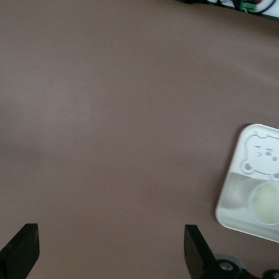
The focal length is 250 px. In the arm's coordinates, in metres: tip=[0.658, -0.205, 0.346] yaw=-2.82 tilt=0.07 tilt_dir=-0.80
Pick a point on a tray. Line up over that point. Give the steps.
Tray: pixel (226, 211)
Going straight down, the gripper lands at: (127, 169)
Offset right in the image ≈ 0.200 m
Offset up in the image ≈ -0.089 m
Image right, in the arm's axes = (cos(yaw), sin(yaw)) = (cos(-2.82), sin(-2.82)) = (-0.949, -0.316)
Image up, in the arm's axes = (-sin(yaw), cos(yaw)) = (0.316, -0.949)
Move = offset right × image right + offset up × image up = 0.200 × (-0.949, -0.316) + (-0.089) × (0.316, -0.949) = (-0.218, 0.021) m
Goal = tip + move = (0.658, -0.205) + (-0.218, 0.021) = (0.440, -0.184) m
Length of the move = √((-0.218)² + 0.021²) = 0.219 m
Lined up before the move (within 0.02 m)? 0.219 ≥ 0.02, so no
